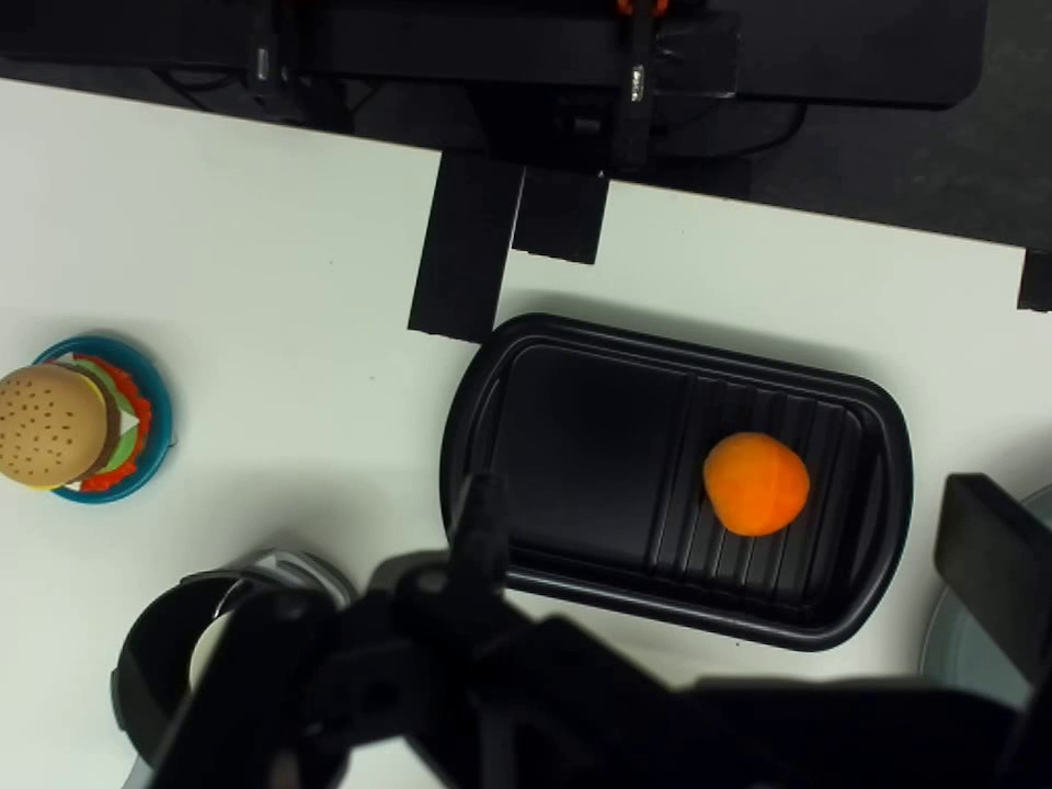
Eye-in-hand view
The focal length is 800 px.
A case fits the black tray at 583,460 snugly. Would there be room to spare if the orange at 757,482 were put in it instead? Answer: Yes.
Which item needs only a narrow doorway for the arm to carry it through, the orange at 757,482 or the black tray at 583,460? Answer: The orange.
